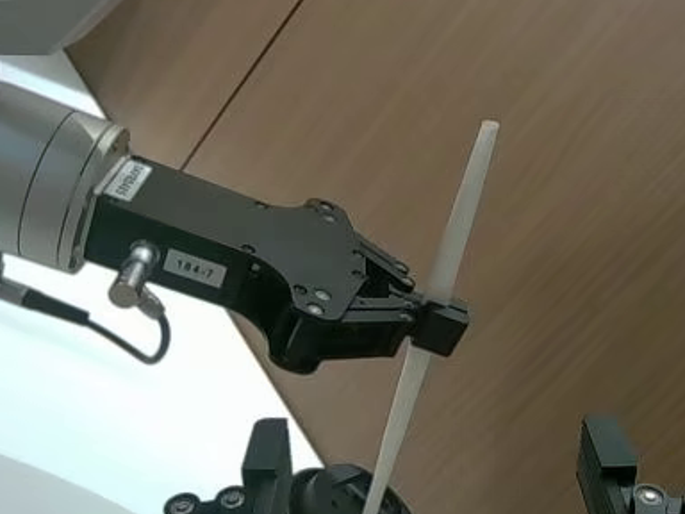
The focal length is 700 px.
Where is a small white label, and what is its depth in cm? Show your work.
Pixel: (181, 265)
Endpoints: (167, 259), (224, 278)
Size in the image = √((224 - 167)² + (278 - 259)²) = 60 px
True size ≈ 2.1 cm
Depth = focal length · true size / size in the image = 700 · 2.1 / 60 = 24.5 cm
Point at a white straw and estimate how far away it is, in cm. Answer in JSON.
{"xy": [450, 256], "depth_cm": 26.9}
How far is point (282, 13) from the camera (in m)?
0.709
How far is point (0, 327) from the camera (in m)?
0.458
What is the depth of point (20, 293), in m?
0.270
